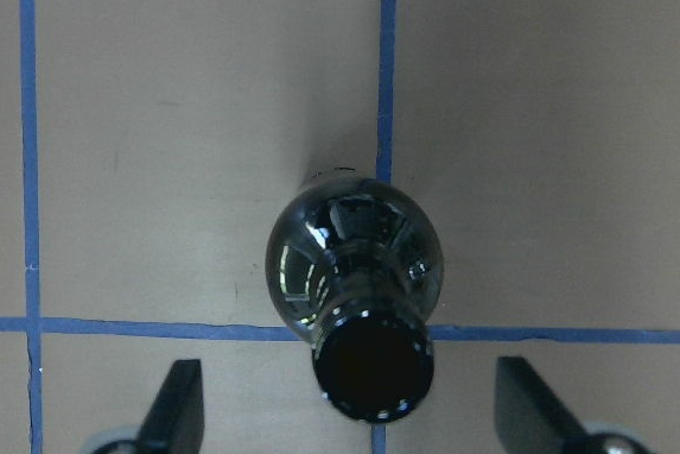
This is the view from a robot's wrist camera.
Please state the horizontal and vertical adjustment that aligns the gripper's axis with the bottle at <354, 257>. 0.4 centimeters to the right, 3.1 centimeters up.
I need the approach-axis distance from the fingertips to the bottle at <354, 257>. 1.9 centimeters.
